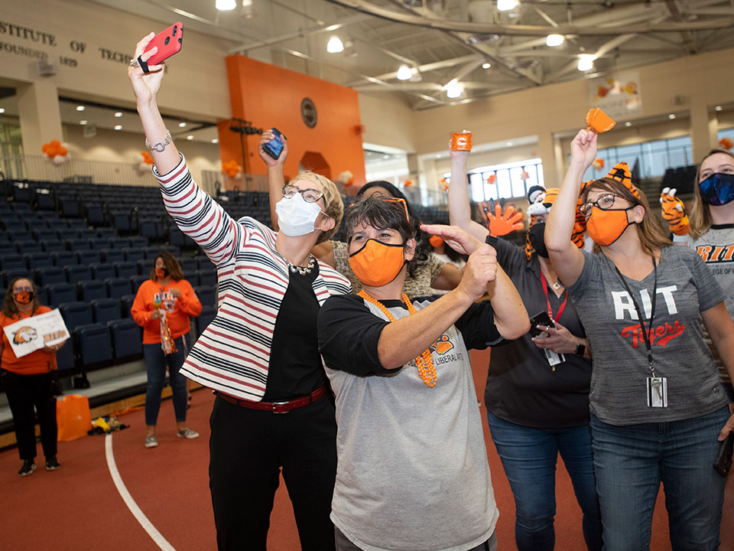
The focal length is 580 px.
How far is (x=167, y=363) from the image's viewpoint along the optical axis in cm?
564

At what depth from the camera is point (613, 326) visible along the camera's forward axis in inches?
79.2

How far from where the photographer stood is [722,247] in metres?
2.56

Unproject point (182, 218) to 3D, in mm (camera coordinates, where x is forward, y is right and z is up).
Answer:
(1879, -593, 183)

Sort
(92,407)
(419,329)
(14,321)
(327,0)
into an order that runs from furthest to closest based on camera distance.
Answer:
(327,0) > (92,407) > (14,321) > (419,329)

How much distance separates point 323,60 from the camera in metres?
23.7

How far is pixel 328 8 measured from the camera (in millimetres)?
22372

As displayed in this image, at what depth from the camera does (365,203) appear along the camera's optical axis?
1.64 m

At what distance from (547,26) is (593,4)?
1750mm

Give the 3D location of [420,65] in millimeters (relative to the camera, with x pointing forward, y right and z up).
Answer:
(26903, 2488, 9685)

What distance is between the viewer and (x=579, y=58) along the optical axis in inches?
1005

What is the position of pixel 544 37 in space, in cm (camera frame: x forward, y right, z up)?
(2369, 721, 966)

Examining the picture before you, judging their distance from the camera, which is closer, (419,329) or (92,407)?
(419,329)

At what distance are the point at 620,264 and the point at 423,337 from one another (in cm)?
112

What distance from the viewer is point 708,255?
8.47 feet

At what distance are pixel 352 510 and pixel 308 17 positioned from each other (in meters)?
21.8

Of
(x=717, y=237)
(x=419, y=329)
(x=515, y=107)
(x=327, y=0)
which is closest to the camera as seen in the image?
(x=419, y=329)

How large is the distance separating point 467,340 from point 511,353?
32.9 inches

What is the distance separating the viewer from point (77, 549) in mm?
3545

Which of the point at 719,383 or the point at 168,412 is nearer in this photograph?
the point at 719,383

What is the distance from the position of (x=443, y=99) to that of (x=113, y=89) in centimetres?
1714

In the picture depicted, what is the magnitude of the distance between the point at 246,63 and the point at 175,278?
56.6 ft

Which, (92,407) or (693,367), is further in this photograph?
(92,407)
